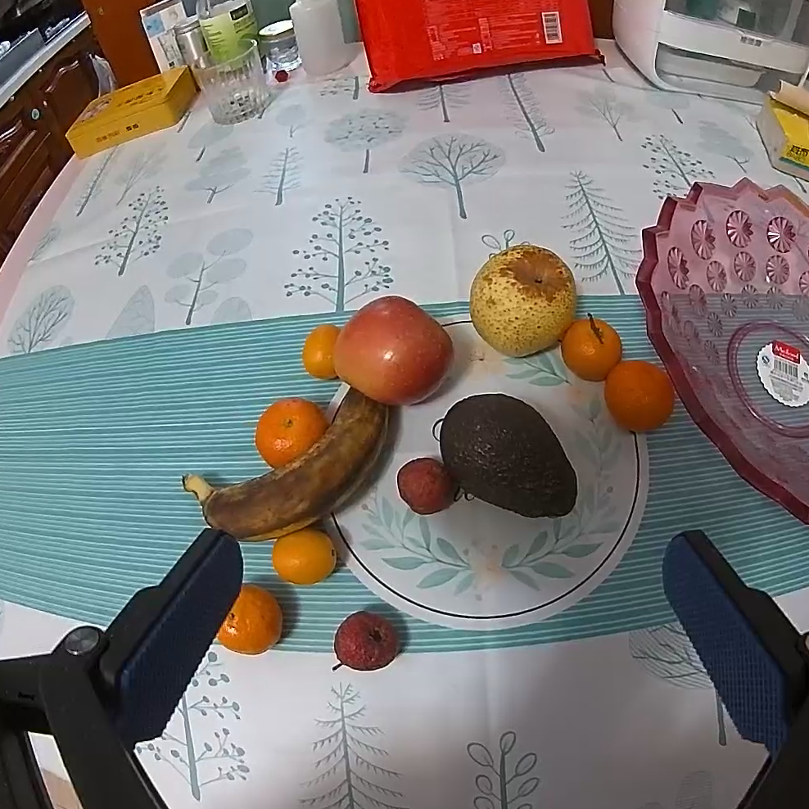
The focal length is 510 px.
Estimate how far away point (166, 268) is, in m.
0.395
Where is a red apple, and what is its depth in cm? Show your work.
Position in the image: (394, 362)
Edges: (349, 320), (438, 386)
Span in the image = sqrt((438 - 349)**2 + (386 - 320)**2) = 111 px
Real span ~ 6.4 cm
Depth = focal length * real span / span in the image = 510 * 6.4 / 111 = 29.4 cm
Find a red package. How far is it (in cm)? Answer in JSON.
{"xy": [474, 30], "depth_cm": 46.0}
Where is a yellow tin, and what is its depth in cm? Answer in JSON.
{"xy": [129, 112], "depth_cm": 49.4}
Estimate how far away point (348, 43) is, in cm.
58.0
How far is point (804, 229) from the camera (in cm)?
32.0
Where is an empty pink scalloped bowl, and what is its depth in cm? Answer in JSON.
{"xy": [802, 362], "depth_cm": 31.7}
